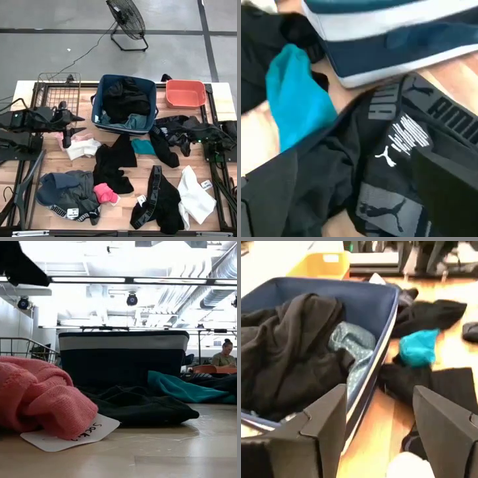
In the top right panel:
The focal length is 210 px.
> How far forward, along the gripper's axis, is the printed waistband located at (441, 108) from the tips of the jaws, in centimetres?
12.0 centimetres
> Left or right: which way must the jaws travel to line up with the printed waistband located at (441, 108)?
right
